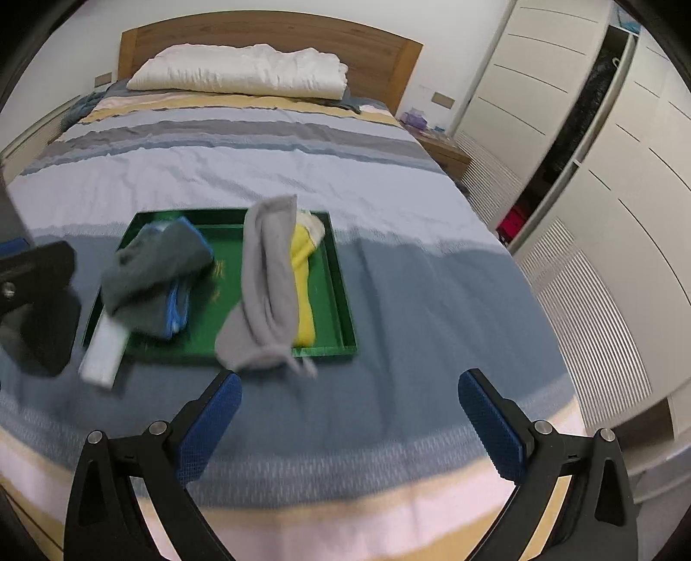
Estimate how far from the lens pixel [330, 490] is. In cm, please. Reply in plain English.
The depth is 17.5 cm.
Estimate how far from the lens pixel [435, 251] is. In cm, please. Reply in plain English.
The depth is 40.7 cm.
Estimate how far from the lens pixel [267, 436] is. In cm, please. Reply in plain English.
The depth is 19.4 cm.
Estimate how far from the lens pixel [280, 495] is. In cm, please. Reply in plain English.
The depth is 16.4 cm.
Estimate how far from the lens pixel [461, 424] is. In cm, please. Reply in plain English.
The depth is 23.1 cm.
